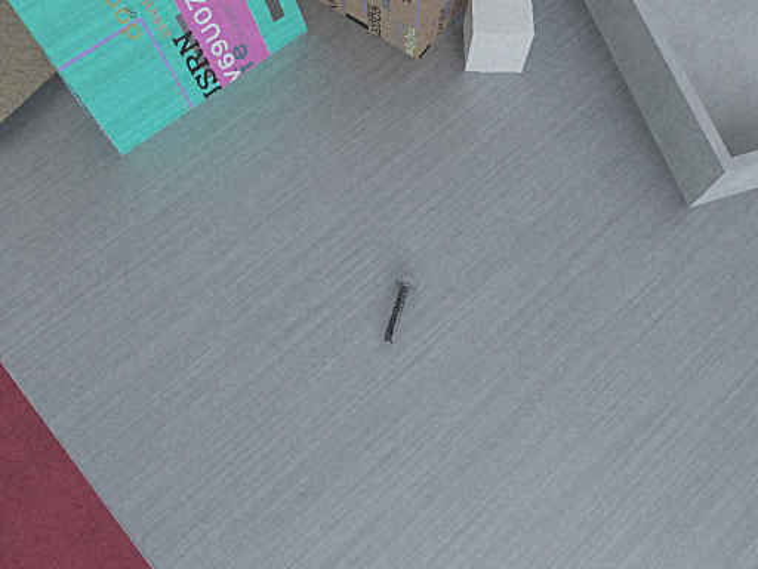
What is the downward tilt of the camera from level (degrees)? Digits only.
71
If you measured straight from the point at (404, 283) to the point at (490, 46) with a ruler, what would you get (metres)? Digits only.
0.113
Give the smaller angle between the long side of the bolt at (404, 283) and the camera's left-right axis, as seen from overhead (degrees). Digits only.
72
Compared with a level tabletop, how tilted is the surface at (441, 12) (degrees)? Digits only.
90
